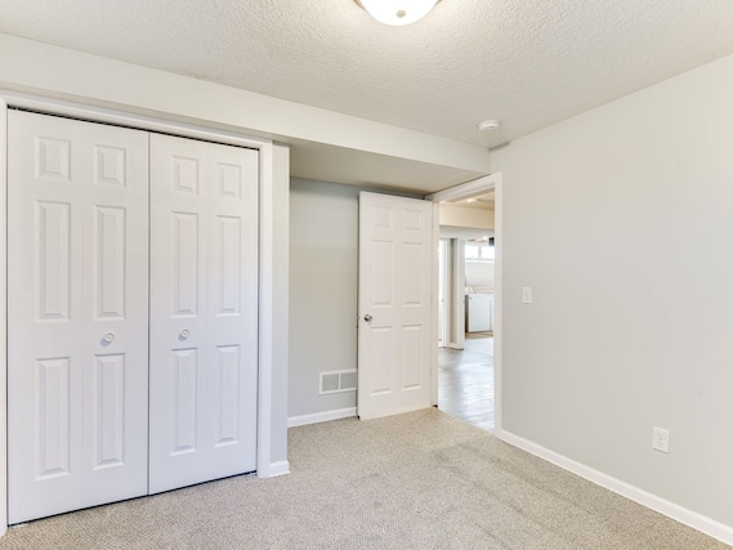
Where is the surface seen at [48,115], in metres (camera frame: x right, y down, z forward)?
(-1.57, -0.79, 1.92)

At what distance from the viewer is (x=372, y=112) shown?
8.41 feet

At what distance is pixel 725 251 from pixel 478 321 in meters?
7.42

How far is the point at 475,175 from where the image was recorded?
3299mm

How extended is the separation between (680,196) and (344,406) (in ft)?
9.14

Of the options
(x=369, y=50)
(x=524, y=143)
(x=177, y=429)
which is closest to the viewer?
(x=369, y=50)

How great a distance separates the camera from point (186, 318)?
88.5 inches

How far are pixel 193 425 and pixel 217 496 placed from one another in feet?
1.32

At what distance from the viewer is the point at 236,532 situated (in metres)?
1.89

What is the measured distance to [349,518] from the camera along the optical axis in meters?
2.04

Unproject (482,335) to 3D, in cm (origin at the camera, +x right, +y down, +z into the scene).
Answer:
(252, 132, 885)

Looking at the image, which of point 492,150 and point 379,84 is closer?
point 379,84

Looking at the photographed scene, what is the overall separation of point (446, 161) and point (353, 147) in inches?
31.0

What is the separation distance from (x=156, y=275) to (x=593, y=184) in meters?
2.65

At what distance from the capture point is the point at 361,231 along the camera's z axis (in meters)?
3.52

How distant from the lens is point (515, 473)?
8.38 feet

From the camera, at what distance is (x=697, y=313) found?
208 cm

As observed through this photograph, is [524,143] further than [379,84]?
Yes

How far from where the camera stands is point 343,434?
10.3 ft

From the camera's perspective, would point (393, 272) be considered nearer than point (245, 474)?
No

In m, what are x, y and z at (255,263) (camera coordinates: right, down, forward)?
(-0.68, -0.07, 2.44)

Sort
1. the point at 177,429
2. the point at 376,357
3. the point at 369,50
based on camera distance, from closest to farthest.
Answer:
the point at 369,50
the point at 177,429
the point at 376,357

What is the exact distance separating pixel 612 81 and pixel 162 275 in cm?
264
